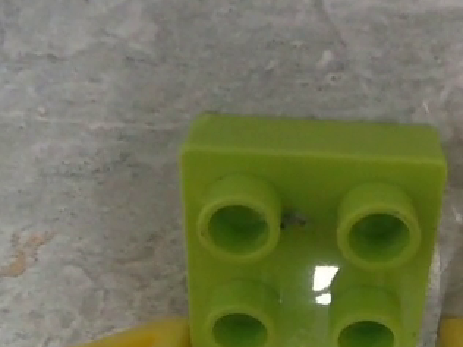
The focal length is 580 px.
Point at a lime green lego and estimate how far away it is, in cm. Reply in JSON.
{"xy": [312, 215], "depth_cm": 7.0}
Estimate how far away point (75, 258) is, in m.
0.086
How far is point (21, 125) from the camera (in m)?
0.076
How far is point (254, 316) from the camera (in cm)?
7.2
